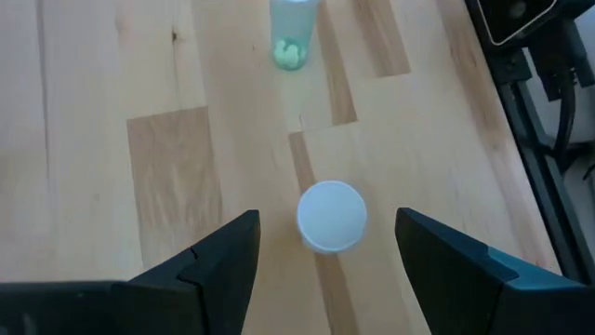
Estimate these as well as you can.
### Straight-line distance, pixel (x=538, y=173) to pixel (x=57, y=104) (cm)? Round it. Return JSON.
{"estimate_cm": 30}

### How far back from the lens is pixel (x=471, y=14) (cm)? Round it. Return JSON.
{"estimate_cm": 20}

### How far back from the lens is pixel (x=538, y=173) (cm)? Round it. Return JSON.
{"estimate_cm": 19}

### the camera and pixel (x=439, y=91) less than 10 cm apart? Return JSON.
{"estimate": false}

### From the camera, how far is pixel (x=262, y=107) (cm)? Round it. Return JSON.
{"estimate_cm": 18}

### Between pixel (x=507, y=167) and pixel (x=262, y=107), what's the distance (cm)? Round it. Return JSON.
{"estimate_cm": 16}

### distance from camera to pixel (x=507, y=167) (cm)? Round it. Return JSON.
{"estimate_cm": 19}

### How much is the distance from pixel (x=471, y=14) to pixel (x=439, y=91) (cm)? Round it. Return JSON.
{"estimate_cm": 6}

